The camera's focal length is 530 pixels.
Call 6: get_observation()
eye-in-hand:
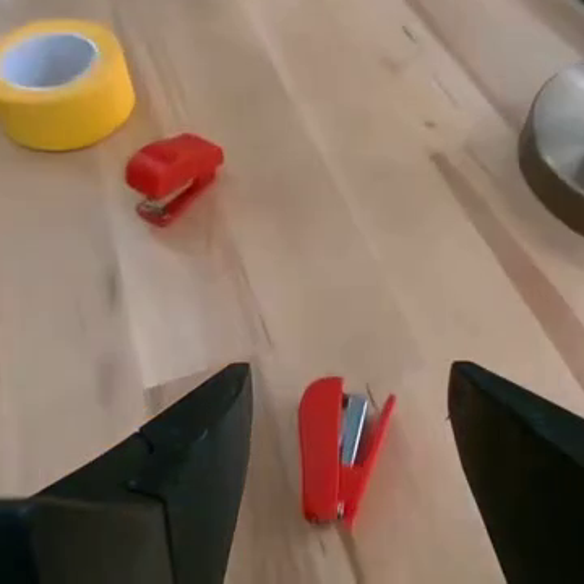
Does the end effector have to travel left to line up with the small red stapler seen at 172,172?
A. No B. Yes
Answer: B.
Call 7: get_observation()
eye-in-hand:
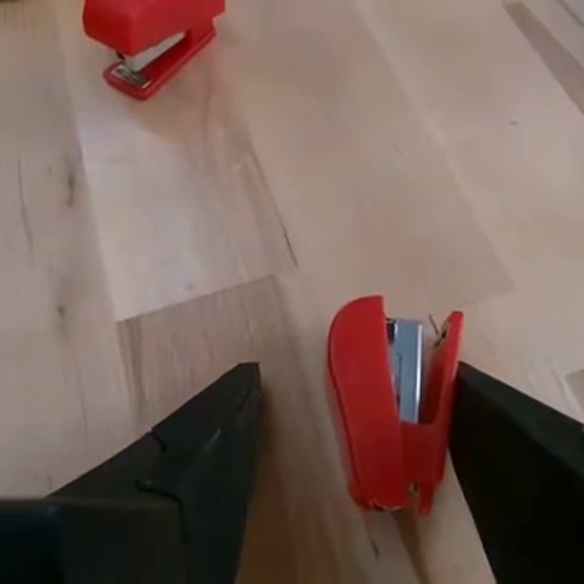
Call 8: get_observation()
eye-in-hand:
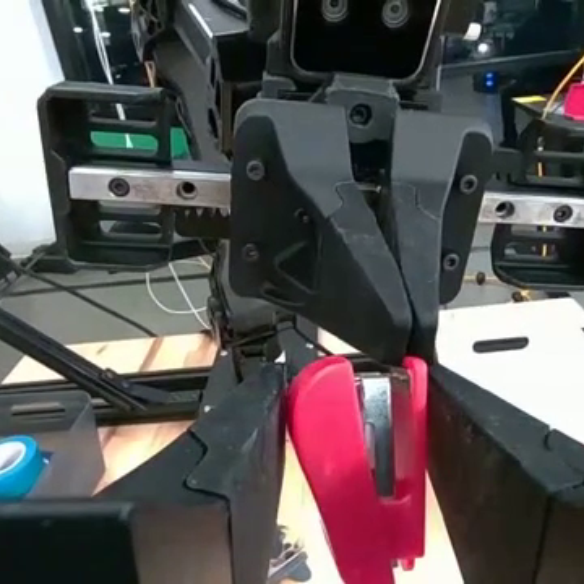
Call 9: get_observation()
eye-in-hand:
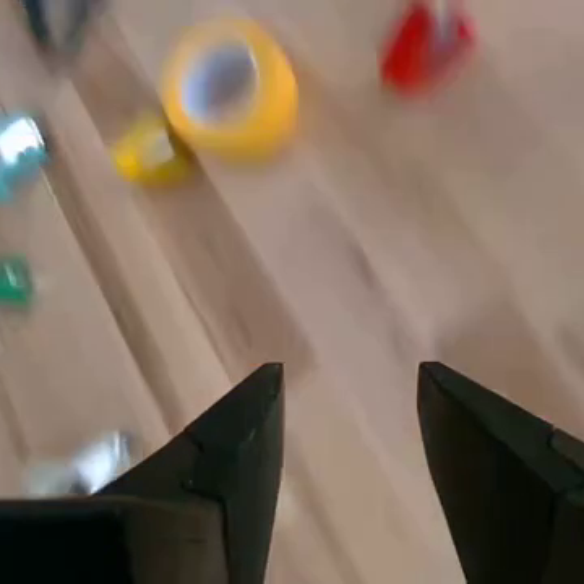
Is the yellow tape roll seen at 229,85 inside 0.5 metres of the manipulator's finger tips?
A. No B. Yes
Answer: B.
